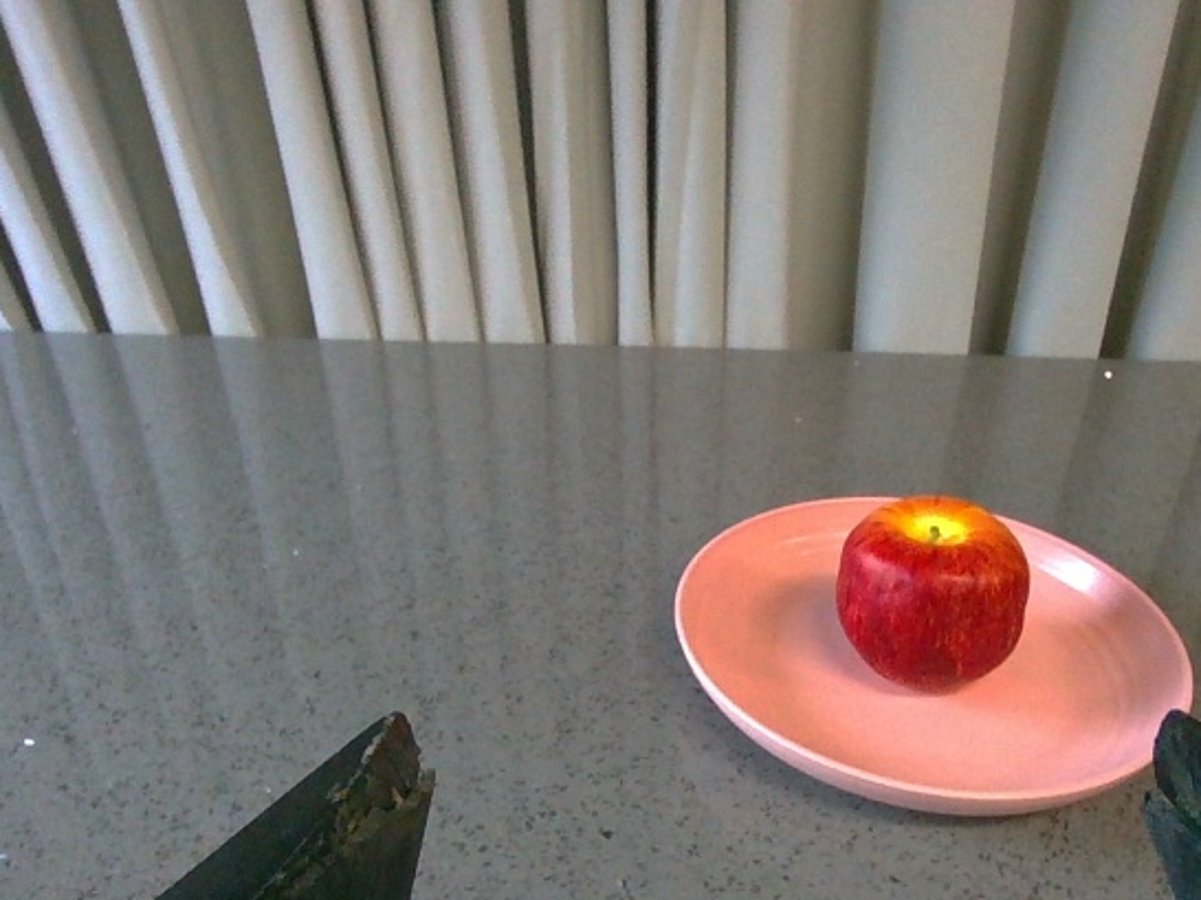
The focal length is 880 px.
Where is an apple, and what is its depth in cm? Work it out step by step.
Location: (935, 571)
Edges: (932, 496), (932, 692)
Size in pixels = 692 − 496 = 196 px
True size ≈ 7.4 cm
Distance = focal length × true size ÷ size in pixels = 880 × 7.4 ÷ 196 = 33.2 cm
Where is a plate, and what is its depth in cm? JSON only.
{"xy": [1056, 727], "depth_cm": 32.0}
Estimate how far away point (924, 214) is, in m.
0.667
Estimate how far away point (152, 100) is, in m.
0.630
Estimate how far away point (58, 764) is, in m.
0.302
